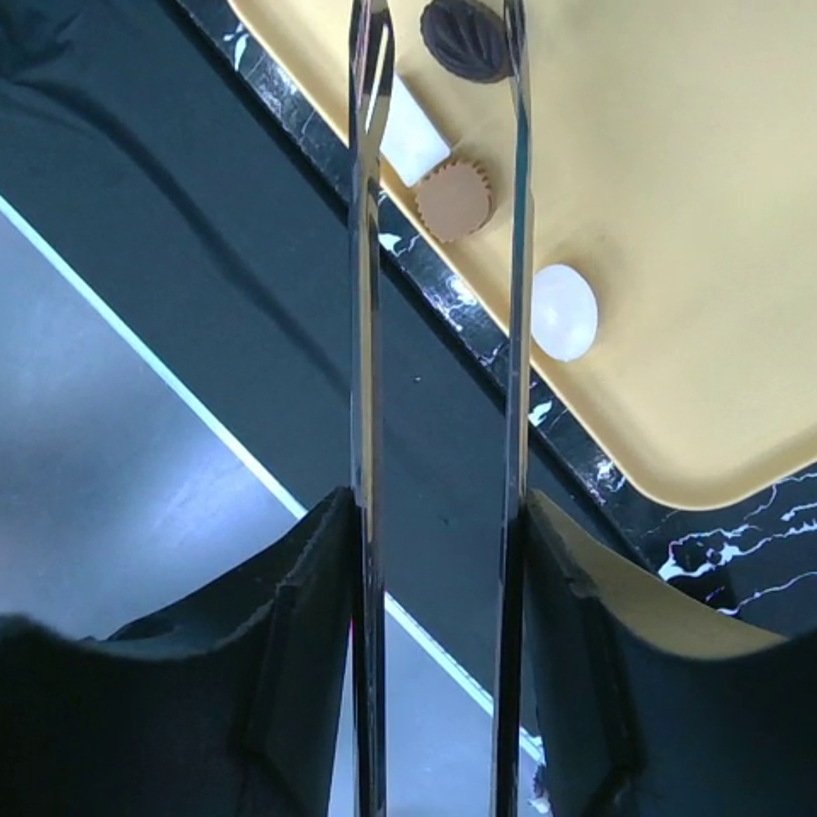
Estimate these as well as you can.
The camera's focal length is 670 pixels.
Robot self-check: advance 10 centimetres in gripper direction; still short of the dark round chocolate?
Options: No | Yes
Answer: Yes
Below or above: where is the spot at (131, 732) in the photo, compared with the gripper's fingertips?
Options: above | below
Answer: below
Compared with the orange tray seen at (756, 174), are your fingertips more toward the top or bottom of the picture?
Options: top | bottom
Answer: bottom
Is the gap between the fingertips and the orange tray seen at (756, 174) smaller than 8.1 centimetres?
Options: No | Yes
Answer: No
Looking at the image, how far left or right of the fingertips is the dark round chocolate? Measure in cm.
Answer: 0.9 centimetres right
